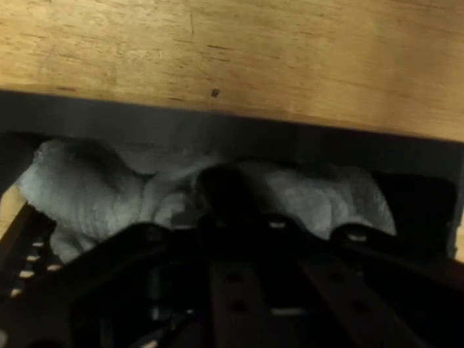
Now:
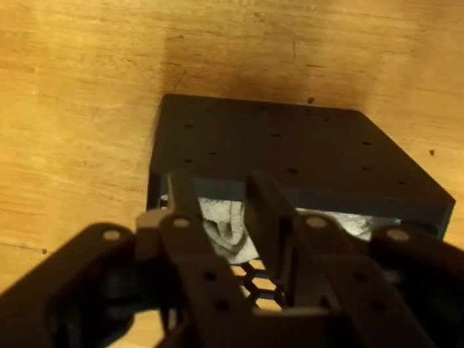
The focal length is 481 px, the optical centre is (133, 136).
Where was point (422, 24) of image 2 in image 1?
[337, 1]
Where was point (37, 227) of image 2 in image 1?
out of view
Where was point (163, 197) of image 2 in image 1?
moved
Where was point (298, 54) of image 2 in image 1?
[197, 30]
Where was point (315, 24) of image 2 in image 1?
out of view
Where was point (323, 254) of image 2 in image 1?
on the gripper
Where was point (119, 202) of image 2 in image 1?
out of view
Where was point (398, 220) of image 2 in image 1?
moved
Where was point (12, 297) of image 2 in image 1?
on the gripper
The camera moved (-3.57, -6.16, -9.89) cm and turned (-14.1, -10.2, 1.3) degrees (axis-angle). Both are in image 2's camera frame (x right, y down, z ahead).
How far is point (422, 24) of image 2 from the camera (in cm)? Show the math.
Match in image 1: (337, 1)
Lens distortion: small
Without the rotation = (337, 1) rotated by (14.1, 10.2, -1.3) degrees = (475, -170)
Disparity in y = -170 - 24 = -194 px
Pixels from centre = -170 - 136 = -306 px
Depth = (focal length * move down - pixels from centre * move ahead) / disparity = (481 * (-6.16) - (-306) * (-9.89)) / (-194) = (-2962.96 - 3026.34) / (-194) = -5989.3 / (-194) = 30.9 cm
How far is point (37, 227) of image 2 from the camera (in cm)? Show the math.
Match in image 1: out of view, so can't triangulate
Estimated depth ≈ 39.5 cm
